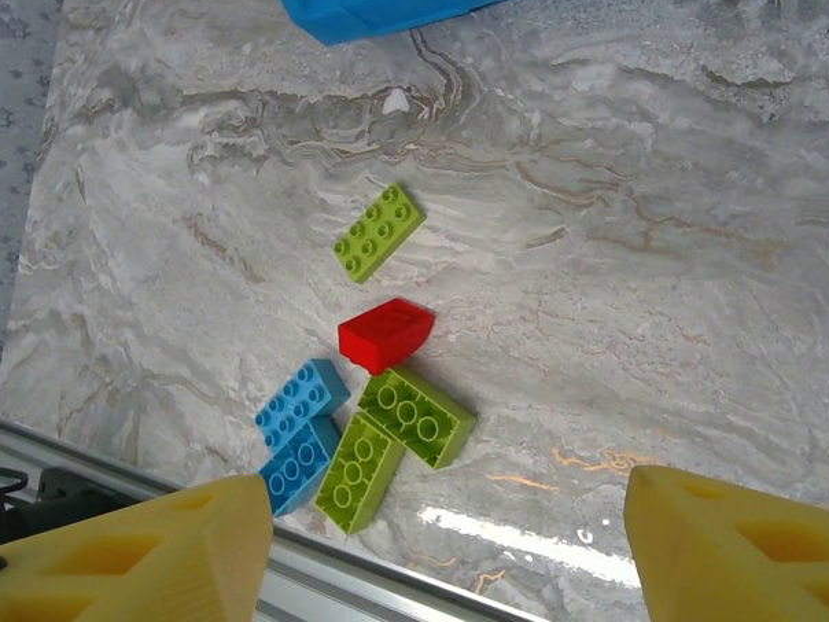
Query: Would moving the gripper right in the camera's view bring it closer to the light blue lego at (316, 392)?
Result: no
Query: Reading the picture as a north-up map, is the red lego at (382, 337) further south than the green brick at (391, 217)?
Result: yes
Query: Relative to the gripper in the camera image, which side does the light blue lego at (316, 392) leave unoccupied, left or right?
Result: right
